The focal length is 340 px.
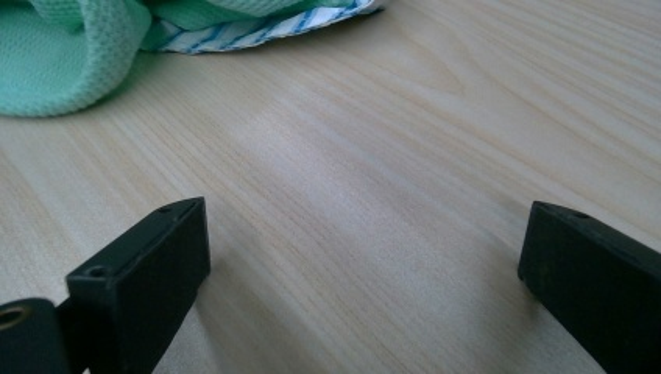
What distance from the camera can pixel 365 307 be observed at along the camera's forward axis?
9.5cm

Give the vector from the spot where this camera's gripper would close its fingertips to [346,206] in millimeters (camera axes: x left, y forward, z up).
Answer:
(3, -3, 0)

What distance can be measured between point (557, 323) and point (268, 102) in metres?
0.117

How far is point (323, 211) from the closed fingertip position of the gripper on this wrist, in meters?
0.012

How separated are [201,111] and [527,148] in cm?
11.9

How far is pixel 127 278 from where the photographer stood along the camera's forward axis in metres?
0.056

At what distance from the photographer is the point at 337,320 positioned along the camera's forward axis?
0.308 ft

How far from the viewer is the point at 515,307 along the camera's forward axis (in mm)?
95

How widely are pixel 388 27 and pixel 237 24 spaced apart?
6.6 centimetres

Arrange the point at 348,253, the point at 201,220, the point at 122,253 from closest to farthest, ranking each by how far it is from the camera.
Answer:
1. the point at 122,253
2. the point at 201,220
3. the point at 348,253

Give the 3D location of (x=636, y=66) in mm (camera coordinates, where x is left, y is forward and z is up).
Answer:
(-126, 138, 49)

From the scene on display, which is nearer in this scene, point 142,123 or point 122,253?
point 122,253

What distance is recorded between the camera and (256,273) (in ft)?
0.327

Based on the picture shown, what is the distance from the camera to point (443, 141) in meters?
0.121

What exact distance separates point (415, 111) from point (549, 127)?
0.049m

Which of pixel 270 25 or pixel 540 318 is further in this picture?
pixel 270 25

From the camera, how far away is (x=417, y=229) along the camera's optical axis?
4.16 inches

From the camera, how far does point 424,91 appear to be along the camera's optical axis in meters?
0.132

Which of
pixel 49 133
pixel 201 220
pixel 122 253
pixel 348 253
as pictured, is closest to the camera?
pixel 122 253

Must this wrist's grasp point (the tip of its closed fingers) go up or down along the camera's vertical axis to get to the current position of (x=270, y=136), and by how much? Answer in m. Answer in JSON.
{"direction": "up", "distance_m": 0.025}

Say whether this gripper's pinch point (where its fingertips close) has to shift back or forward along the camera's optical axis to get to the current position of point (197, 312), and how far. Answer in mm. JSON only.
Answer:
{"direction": "back", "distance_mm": 18}

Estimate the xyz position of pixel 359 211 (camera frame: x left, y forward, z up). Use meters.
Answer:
(-0.009, 0.109, -0.008)

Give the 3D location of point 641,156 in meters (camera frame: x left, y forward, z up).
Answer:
(-0.109, 0.118, 0.011)

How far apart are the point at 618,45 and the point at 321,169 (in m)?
0.140

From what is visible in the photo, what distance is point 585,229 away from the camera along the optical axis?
6.7 cm

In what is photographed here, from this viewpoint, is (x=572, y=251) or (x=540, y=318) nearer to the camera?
(x=572, y=251)
